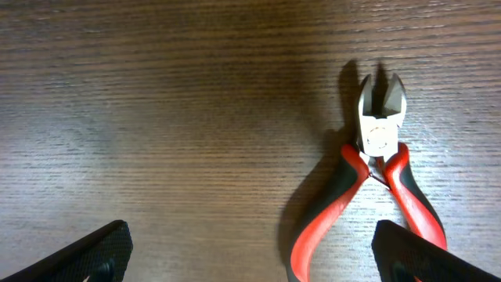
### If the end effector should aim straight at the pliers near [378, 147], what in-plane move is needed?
right by 4.9 centimetres, up by 2.9 centimetres

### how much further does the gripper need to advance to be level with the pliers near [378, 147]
roughly 1.4 centimetres

